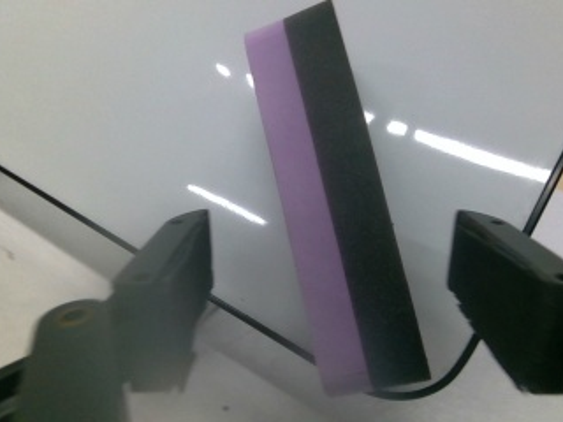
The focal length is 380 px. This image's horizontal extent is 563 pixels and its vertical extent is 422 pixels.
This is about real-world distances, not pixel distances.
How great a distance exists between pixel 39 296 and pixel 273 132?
0.146 m

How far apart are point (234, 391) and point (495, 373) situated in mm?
125

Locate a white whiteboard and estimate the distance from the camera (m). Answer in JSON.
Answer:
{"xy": [101, 87], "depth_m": 0.187}

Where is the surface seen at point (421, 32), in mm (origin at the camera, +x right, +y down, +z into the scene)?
(53, -68, 143)

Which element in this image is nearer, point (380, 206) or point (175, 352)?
point (175, 352)

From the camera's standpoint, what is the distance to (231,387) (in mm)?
160

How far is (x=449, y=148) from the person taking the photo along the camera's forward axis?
5.39 inches

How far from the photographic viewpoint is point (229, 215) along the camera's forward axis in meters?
0.161

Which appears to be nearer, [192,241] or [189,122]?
[192,241]

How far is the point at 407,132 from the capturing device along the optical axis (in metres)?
0.142

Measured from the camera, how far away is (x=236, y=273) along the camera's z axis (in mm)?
157

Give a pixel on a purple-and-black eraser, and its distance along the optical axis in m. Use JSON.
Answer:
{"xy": [338, 211], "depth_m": 0.098}

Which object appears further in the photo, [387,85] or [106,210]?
[106,210]

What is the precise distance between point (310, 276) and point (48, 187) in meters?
0.154

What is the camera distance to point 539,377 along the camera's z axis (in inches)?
2.79

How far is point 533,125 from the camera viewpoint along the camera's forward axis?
5.08 inches

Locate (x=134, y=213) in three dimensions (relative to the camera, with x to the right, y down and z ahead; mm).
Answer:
(-66, 1, 174)

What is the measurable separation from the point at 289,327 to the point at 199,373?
4.6cm

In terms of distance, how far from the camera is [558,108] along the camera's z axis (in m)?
0.127
